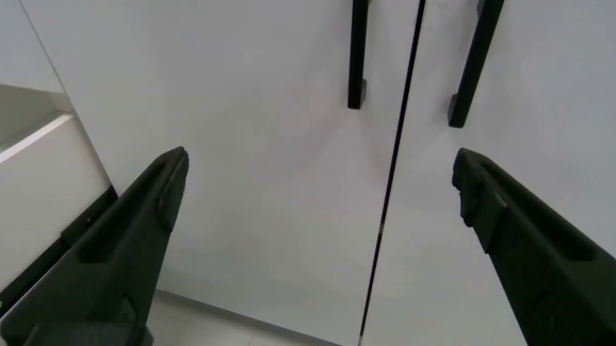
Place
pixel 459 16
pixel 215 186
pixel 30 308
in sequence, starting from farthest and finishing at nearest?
pixel 215 186, pixel 459 16, pixel 30 308

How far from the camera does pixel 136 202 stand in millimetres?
93

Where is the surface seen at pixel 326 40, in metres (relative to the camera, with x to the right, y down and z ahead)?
(0.014, -0.107, 0.279)

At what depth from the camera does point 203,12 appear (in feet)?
0.953

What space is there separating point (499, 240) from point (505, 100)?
21.4 cm

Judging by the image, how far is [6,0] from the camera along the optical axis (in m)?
0.343

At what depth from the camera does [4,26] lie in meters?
0.366

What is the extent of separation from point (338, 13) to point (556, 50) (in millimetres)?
155

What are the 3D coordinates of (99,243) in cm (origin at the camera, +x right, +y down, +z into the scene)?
(-4.9, 1.6, 7.9)

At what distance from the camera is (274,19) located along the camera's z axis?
0.915 ft

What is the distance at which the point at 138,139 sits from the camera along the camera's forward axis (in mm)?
422

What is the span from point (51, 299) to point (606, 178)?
374 millimetres

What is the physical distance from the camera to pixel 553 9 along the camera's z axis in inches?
9.00

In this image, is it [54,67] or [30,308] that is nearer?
[30,308]

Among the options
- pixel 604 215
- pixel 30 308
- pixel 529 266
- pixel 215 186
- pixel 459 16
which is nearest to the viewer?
pixel 30 308

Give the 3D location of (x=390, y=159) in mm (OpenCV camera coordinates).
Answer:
(78, -13, 338)

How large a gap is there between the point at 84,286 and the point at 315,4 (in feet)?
0.827

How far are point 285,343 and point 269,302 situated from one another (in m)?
0.148

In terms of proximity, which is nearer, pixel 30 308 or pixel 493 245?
pixel 30 308

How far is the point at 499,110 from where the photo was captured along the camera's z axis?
0.280 m

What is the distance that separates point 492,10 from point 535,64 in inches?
2.59

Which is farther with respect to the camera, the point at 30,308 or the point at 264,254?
the point at 264,254

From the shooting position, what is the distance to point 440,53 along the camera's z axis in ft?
0.866
